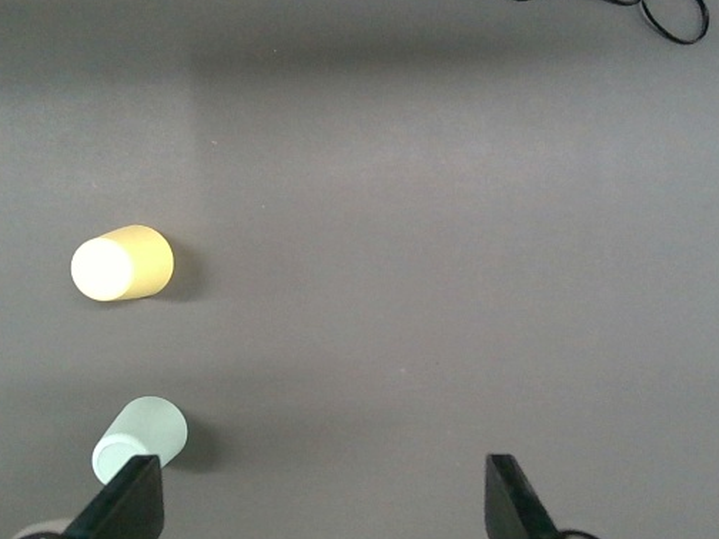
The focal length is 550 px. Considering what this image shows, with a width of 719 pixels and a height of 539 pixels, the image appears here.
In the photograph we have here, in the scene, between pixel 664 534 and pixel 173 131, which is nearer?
pixel 173 131

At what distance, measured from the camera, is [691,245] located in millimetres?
590

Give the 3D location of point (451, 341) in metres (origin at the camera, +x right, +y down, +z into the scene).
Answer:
(0.098, 0.077, 0.593)

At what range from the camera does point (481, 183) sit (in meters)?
0.576

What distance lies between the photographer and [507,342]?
595 millimetres

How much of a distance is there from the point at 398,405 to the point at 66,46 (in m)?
0.505

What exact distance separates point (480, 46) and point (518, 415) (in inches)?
15.42

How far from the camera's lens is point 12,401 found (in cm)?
58.5

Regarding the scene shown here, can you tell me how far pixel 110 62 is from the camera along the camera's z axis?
0.551m

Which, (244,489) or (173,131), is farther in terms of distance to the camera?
(244,489)

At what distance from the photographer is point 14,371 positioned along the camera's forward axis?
1.907ft

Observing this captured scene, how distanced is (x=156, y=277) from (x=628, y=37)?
21.02 inches

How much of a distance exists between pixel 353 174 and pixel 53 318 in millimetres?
352

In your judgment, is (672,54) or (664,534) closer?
(672,54)

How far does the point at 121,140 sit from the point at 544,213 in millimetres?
442

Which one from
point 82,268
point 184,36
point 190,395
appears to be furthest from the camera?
point 190,395

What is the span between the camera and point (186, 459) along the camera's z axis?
1.962 ft

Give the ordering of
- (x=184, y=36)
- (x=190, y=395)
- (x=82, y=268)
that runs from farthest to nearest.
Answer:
(x=190, y=395) → (x=184, y=36) → (x=82, y=268)

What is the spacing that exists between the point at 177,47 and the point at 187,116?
68 millimetres

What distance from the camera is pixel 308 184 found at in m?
0.570

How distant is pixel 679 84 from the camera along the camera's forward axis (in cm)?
57.2

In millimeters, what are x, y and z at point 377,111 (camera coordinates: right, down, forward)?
(18, -160, 565)

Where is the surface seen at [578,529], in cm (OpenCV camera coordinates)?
(24.8, 29.6, 62.1)
